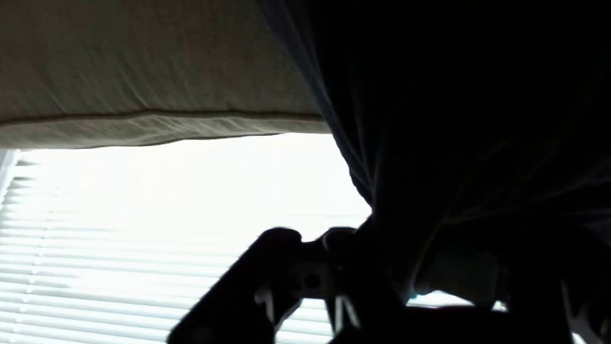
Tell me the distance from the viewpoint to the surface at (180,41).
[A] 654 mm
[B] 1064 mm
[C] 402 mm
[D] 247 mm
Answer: C
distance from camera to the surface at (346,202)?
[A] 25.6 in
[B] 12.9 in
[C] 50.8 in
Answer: A
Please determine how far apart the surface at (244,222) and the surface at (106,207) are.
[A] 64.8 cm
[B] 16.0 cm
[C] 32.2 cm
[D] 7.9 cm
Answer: C
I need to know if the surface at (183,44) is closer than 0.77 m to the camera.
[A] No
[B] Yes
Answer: B
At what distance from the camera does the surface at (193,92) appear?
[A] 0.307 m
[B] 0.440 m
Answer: B
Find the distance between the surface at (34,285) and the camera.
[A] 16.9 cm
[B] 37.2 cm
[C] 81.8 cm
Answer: C
